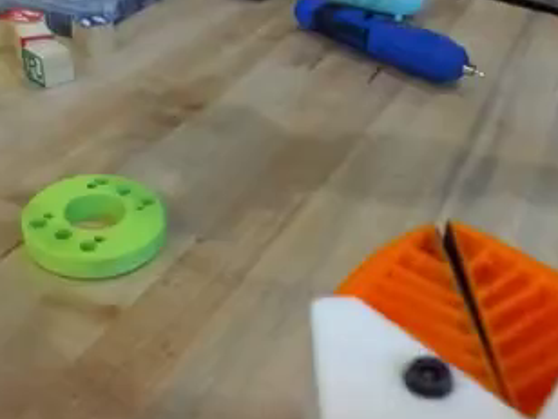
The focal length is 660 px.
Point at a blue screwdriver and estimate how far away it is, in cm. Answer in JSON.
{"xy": [404, 46], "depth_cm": 66.5}
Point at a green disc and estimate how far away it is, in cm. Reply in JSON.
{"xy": [95, 216], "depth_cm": 43.9}
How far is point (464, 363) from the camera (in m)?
0.123
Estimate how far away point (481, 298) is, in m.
0.145
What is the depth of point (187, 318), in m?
0.382
